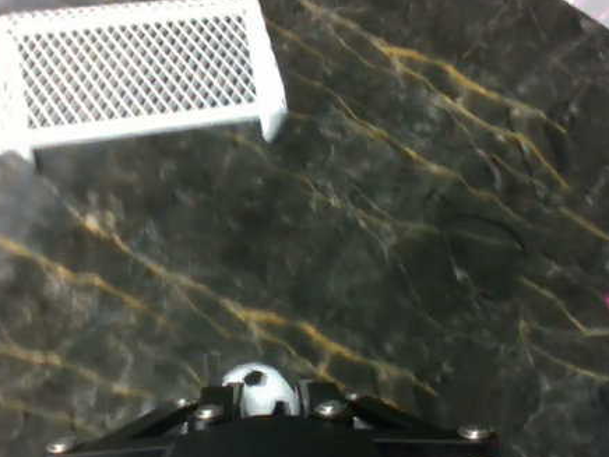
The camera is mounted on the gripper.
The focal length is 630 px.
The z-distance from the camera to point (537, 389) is 32 cm.
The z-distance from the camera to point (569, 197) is 33 cm.
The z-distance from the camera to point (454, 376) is 31 cm.
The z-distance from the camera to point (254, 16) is 27 cm.
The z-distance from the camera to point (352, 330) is 31 cm.
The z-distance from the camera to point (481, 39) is 32 cm.
